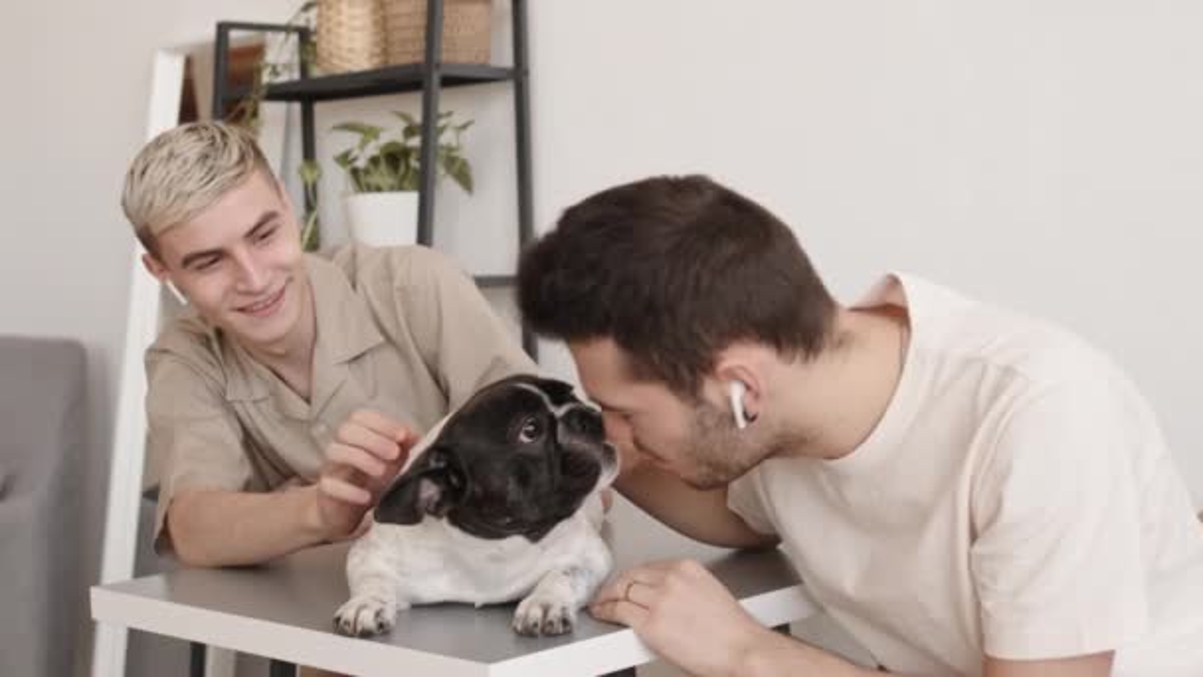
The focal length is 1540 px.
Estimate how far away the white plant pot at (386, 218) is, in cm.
281.4
